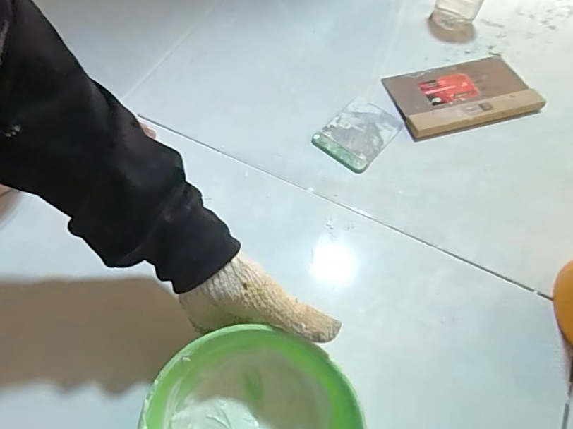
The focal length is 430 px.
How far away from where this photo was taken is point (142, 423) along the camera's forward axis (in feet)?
1.061

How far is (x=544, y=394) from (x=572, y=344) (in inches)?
2.49

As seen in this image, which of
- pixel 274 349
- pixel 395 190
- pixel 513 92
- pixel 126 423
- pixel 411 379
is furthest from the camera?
pixel 513 92

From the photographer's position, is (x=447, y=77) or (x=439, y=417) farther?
(x=447, y=77)

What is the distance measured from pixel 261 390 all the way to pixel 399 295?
18.4 cm

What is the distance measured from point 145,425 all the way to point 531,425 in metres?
0.349

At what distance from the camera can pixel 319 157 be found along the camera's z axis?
1.792 ft

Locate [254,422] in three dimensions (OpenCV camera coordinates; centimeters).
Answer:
(-2.8, 18.1, 37.2)

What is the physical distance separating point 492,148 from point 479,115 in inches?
2.04

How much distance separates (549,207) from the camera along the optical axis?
0.512 meters

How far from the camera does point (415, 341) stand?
0.445m

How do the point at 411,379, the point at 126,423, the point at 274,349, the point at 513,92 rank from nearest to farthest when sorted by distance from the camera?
the point at 274,349 → the point at 126,423 → the point at 411,379 → the point at 513,92

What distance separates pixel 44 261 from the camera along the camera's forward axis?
0.467m

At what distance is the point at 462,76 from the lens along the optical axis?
61.5 centimetres

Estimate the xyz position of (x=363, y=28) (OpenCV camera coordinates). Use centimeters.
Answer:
(12.2, -29.5, 67.6)

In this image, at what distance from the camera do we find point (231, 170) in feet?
1.767

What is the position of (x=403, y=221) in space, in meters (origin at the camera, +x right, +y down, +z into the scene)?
(0.140, 0.009, 0.507)

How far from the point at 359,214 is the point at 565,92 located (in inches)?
14.18

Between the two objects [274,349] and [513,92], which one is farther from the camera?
[513,92]

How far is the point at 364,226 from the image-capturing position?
50.3 cm

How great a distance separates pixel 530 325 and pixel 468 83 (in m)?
0.342

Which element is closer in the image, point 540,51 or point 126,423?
point 126,423

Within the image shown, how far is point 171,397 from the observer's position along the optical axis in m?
0.339
